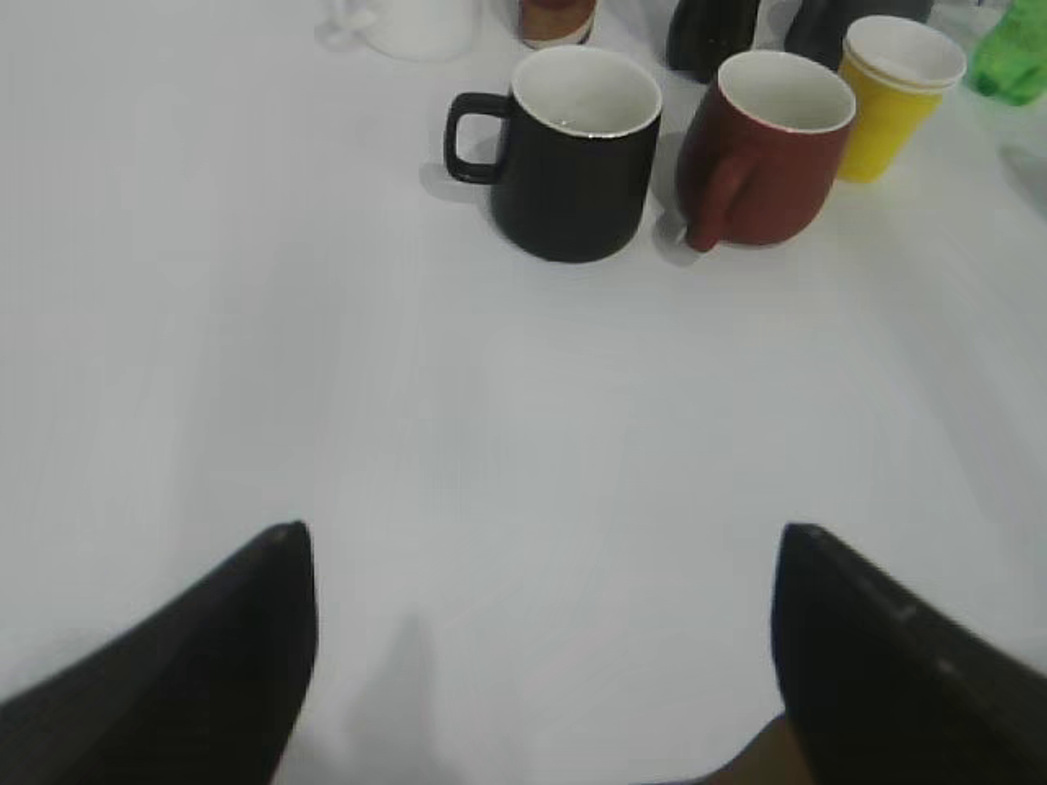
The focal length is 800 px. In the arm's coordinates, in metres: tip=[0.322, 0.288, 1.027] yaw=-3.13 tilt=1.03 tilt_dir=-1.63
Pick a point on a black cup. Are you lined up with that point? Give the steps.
Black cup: at (571, 149)
Spot straight below the gripper: below the picture
Gap right in the picture ~ 0.035 m
Gap up in the picture ~ 0.278 m
Picture right, in the arm's axes = (cos(yaw), sin(yaw)) = (cos(-3.13), sin(-3.13)) = (-1.000, -0.012)
Picture up, in the arm's axes = (-sin(yaw), cos(yaw)) = (0.012, -1.000)
Move = gap right * picture right + gap up * picture up = 0.035 * (-1.000, -0.012) + 0.278 * (0.012, -1.000) = (-0.032, -0.278) m
New position = tip + move = (0.322, 0.288) + (-0.032, -0.278) = (0.290, 0.010) m
Length of the move = sqrt((-0.032)**2 + (-0.278)**2) = 0.280 m
Lined up (within 0.02 m)? 0.280 >= 0.02, so no
